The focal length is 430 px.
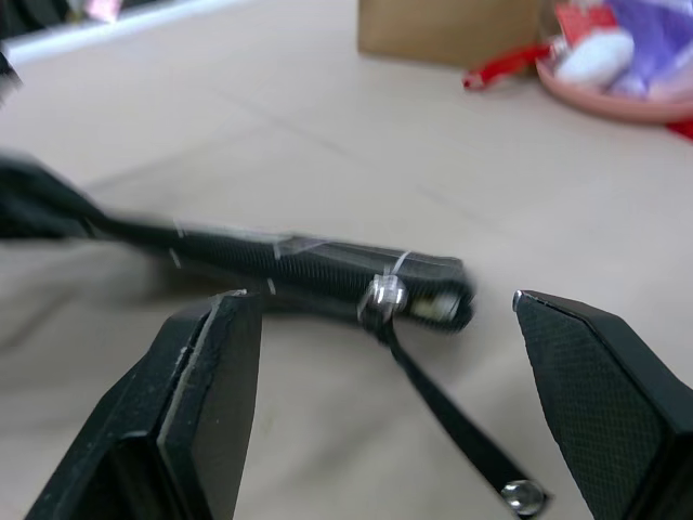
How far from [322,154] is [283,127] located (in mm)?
66

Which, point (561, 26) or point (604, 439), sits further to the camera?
point (561, 26)

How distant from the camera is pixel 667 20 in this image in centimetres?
38.8

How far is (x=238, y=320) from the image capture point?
79mm

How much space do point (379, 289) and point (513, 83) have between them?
359mm

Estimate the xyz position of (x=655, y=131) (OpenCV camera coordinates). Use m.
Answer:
(0.261, -0.106, 0.350)

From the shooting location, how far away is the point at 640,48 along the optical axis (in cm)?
39.0

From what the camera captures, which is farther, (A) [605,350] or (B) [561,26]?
(B) [561,26]

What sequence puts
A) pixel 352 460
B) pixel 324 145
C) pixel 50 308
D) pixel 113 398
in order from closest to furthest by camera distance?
1. pixel 113 398
2. pixel 352 460
3. pixel 50 308
4. pixel 324 145

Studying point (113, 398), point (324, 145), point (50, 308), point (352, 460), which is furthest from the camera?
point (324, 145)

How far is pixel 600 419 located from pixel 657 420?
12 mm

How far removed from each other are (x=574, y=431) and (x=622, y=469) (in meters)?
0.01

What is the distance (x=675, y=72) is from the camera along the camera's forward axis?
14.62 inches

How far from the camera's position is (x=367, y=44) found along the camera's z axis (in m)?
0.52

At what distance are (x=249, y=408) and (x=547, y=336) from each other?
6.2 centimetres

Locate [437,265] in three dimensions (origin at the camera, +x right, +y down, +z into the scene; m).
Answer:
(0.040, 0.003, 0.178)

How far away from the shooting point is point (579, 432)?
0.07 m

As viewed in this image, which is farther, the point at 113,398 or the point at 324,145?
the point at 324,145

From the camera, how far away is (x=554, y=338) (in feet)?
0.28

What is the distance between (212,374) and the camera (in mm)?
64

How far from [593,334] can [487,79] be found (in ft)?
1.38

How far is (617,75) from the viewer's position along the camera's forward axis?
1.267 ft

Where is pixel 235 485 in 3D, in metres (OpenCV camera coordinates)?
(-0.018, 0.038, 0.071)
